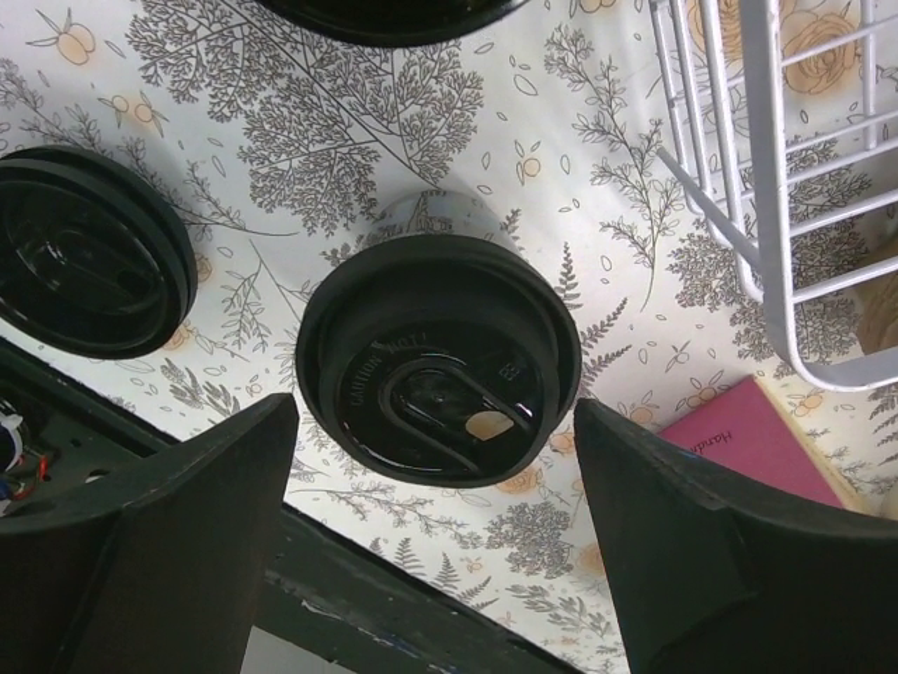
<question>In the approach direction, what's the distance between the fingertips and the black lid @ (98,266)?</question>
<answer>~9 cm</answer>
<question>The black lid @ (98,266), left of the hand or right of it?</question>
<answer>Left</answer>
